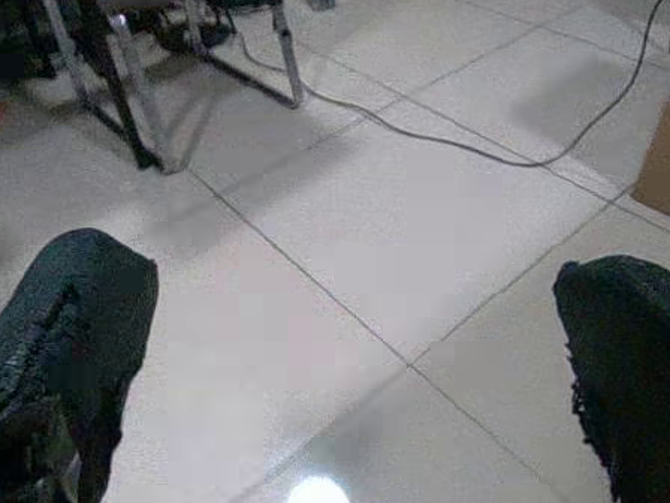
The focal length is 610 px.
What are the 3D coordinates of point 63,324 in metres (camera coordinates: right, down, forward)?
(-0.031, 0.008, 0.069)

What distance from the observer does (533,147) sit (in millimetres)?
1301

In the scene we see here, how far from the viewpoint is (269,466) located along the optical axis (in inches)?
33.36

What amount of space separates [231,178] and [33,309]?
124.8 centimetres

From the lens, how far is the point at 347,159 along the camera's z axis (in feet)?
4.305

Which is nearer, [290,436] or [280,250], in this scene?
[290,436]

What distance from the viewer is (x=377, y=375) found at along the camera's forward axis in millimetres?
937

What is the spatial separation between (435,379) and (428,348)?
2.20 inches

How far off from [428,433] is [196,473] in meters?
0.326

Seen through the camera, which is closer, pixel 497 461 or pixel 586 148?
pixel 497 461

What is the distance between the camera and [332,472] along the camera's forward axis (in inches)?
33.06

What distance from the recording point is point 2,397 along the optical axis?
0.198ft

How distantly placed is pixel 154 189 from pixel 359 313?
550mm

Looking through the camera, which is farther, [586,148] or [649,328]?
[586,148]

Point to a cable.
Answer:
(431, 138)

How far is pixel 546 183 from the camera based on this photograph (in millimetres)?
1215

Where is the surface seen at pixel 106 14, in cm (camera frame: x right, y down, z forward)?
(-42.1, -43.6, 107.7)

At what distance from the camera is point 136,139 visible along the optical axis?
1.276 m
